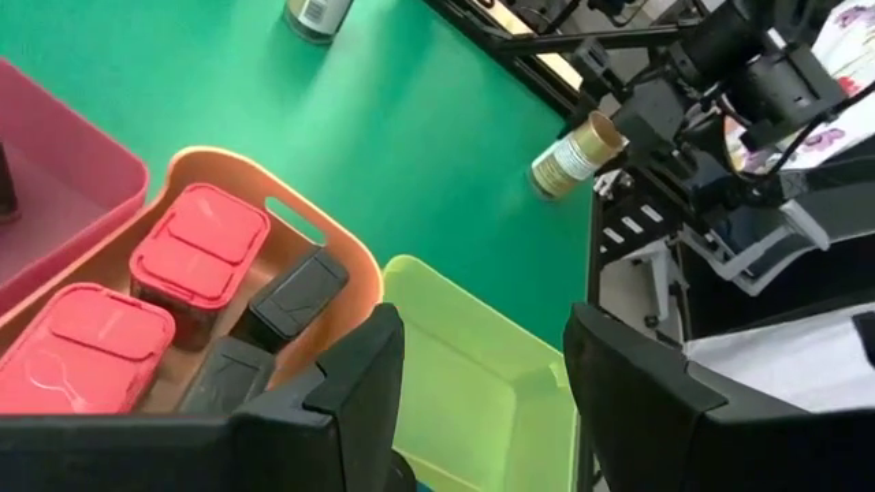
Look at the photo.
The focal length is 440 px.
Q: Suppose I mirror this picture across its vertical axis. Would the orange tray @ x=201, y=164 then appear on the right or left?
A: right
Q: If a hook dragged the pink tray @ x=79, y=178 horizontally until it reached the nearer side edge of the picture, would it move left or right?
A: left
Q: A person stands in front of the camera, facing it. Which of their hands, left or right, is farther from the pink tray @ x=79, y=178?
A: left
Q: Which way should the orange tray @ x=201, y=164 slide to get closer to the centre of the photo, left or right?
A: right
